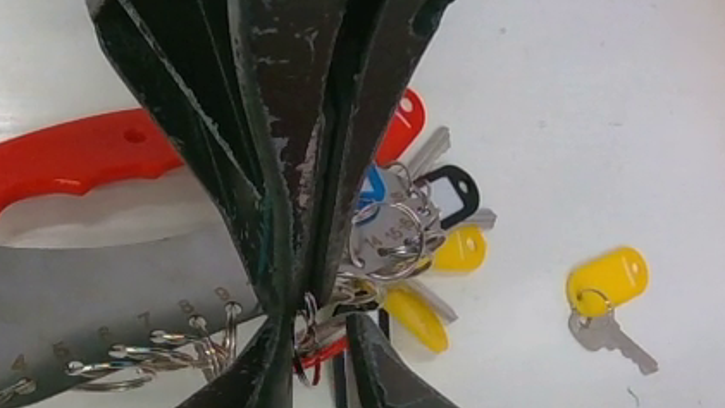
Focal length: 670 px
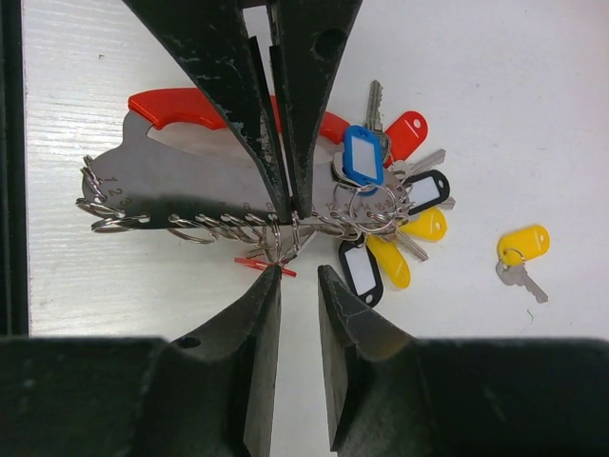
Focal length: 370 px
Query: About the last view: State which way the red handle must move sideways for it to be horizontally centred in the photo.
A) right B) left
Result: A) right
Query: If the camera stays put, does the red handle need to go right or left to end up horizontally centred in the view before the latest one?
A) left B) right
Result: B) right
